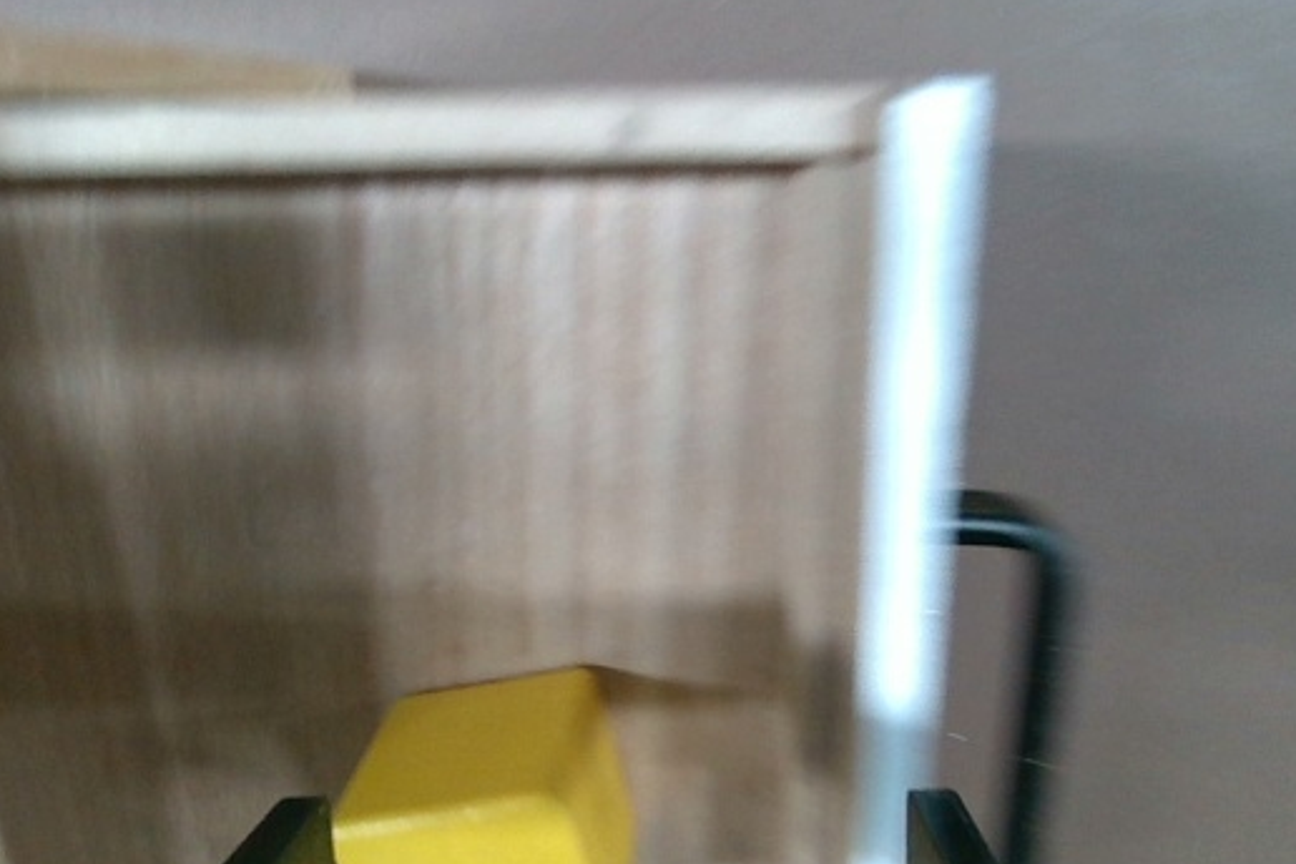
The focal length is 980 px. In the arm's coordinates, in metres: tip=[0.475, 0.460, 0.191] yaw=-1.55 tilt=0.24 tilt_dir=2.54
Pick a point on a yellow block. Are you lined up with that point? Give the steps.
Yellow block: pixel (486, 820)
Where the gripper would land: (680, 607)
Offset right in the image ≈ -0.026 m
Offset up in the image ≈ -0.010 m
Image right, in the arm's axes = (cos(yaw), sin(yaw)) = (cos(-1.55), sin(-1.55)) = (0.021, -1.000)
Image up, in the arm's axes = (-sin(yaw), cos(yaw)) = (1.000, 0.021)
Move = offset right × image right + offset up × image up = -0.026 × (0.021, -1.000) + (-0.010) × (1.000, 0.021) = (-0.011, 0.026) m
Goal = tip + move = (0.475, 0.460) + (-0.011, 0.026) = (0.464, 0.486) m
Length of the move = √((-0.011)² + 0.026²) = 0.028 m
Lined up (within 0.02 m)? 0.028 ≥ 0.02, so no
